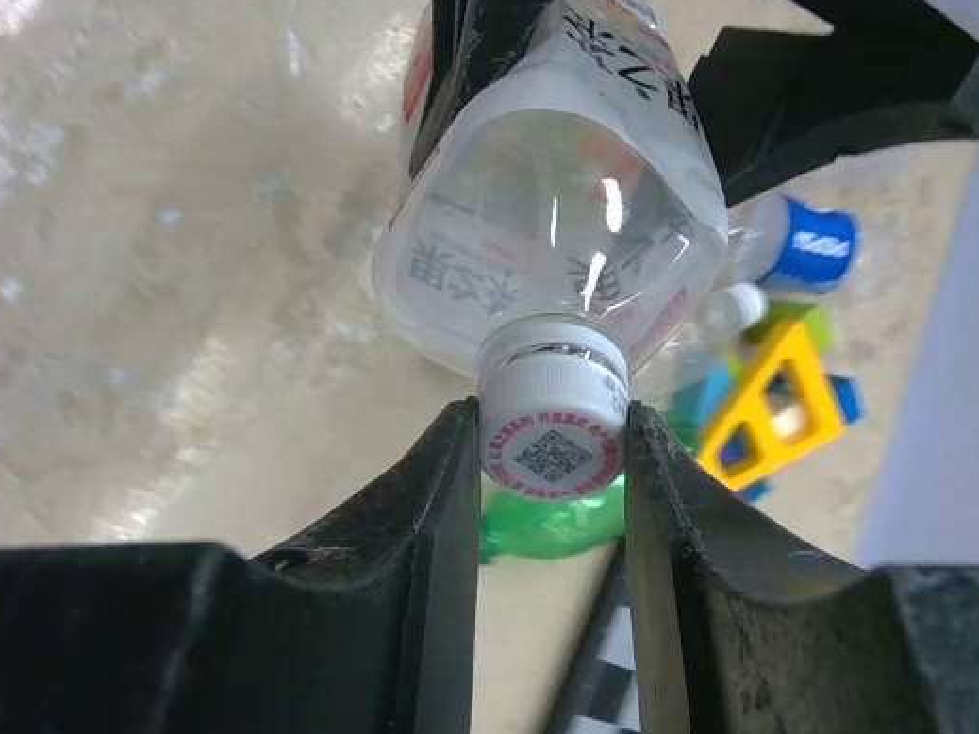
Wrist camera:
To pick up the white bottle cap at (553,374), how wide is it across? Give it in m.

0.027 meters

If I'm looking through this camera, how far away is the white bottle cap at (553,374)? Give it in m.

0.135 meters

